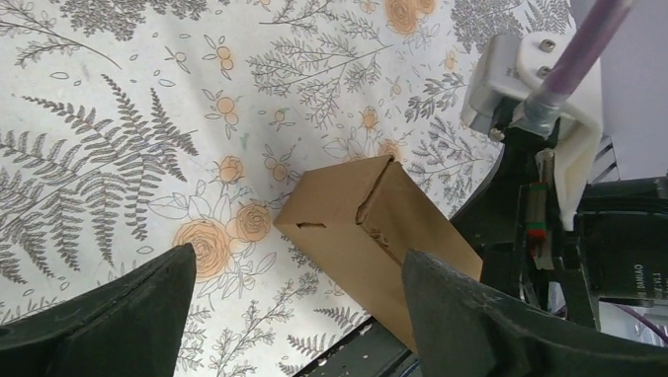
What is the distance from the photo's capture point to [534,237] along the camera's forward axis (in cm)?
19.4

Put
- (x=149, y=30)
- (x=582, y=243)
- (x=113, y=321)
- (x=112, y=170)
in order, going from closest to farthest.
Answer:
1. (x=113, y=321)
2. (x=582, y=243)
3. (x=112, y=170)
4. (x=149, y=30)

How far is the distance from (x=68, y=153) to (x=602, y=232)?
0.280 metres

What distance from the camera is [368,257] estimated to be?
0.851ft

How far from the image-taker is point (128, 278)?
0.343ft

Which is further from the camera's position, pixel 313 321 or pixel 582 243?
pixel 313 321

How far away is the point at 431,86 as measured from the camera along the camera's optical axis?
429 millimetres

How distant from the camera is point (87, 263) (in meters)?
0.226

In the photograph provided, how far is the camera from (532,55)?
17.3cm

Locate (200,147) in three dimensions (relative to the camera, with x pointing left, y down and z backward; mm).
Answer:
(88, -27, -274)

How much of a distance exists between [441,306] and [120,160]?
0.208 m

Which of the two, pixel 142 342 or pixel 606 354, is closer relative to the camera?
pixel 606 354

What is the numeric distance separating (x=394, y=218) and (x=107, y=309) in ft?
0.593

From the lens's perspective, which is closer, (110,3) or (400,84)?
(110,3)

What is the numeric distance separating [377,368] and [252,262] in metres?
0.149

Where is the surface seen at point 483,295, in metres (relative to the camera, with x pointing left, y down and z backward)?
(-0.035, 0.025, -0.100)

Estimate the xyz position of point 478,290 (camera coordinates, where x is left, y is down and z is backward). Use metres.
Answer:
(-0.035, 0.025, -0.104)

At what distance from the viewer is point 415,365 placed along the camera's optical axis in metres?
0.377

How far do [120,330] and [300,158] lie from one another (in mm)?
245

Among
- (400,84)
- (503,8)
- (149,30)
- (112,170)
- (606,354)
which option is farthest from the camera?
(503,8)

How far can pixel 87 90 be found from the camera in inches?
9.28

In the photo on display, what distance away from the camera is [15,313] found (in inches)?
8.00

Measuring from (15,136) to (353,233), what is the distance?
7.41 inches
